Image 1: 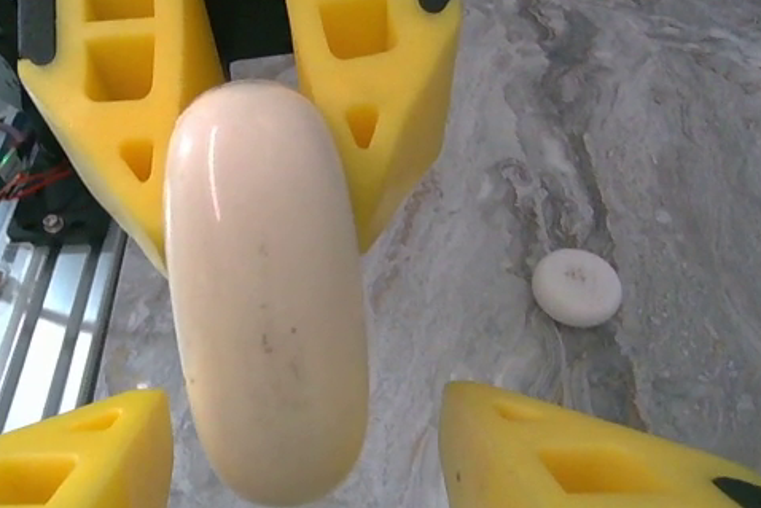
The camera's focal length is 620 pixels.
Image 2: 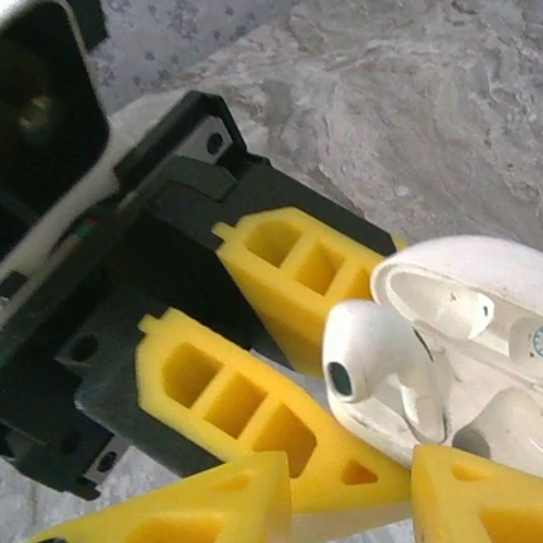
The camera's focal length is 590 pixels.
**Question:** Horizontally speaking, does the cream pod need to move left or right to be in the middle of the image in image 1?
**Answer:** right

